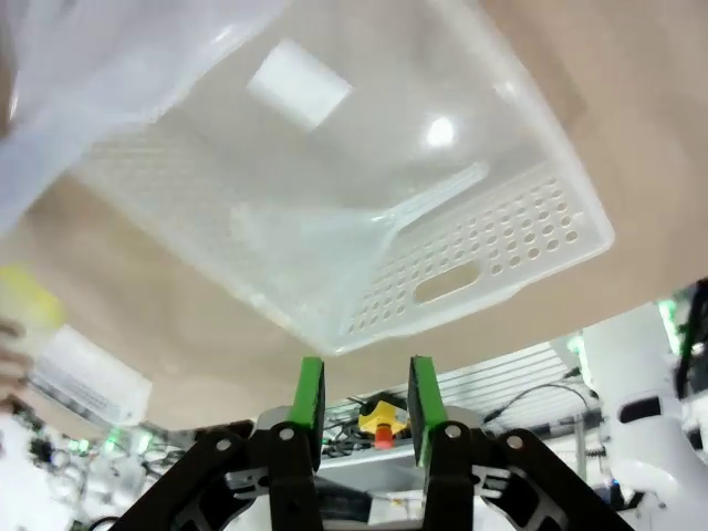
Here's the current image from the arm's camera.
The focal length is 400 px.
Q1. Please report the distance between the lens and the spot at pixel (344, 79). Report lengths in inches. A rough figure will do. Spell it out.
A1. Eight inches

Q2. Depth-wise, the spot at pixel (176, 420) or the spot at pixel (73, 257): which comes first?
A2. The spot at pixel (73, 257)

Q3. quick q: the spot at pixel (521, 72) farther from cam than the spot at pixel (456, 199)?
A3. No

